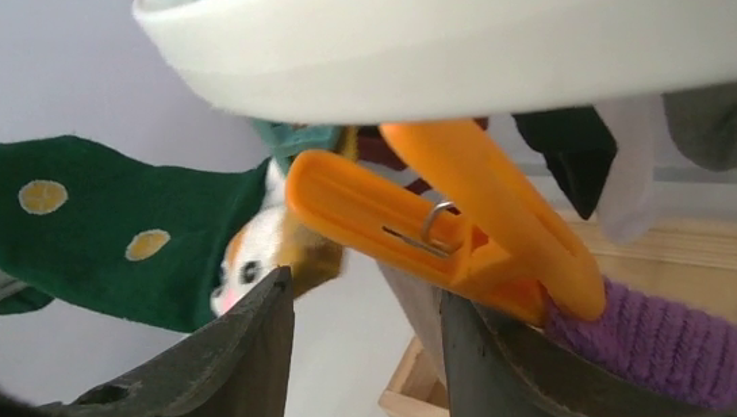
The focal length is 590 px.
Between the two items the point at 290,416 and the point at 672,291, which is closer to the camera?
the point at 672,291

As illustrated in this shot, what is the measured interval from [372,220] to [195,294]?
100mm

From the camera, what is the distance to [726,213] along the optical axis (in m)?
0.535

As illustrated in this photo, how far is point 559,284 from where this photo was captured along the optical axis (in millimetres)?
107

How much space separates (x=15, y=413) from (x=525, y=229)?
0.079 m

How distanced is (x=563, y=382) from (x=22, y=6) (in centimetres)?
78.4

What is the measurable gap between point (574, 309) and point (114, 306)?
15.3 cm

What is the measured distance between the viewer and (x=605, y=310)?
4.49 inches

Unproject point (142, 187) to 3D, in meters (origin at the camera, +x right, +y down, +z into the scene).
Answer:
(-0.088, -0.008, 0.227)

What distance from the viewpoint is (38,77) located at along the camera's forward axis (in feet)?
2.294

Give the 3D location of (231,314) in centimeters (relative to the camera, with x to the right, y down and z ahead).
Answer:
(-2.6, 2.0, 11.0)

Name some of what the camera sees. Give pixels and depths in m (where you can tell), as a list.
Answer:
- purple sock [702, 348]
- orange clip [445, 226]: 0.115 m

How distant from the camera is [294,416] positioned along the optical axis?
61.5 centimetres

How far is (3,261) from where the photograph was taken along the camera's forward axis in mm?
211

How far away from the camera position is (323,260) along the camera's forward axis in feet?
0.520

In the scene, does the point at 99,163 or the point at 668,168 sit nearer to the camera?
the point at 99,163

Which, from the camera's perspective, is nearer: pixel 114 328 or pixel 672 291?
pixel 672 291

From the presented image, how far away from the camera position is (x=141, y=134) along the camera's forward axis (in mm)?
800
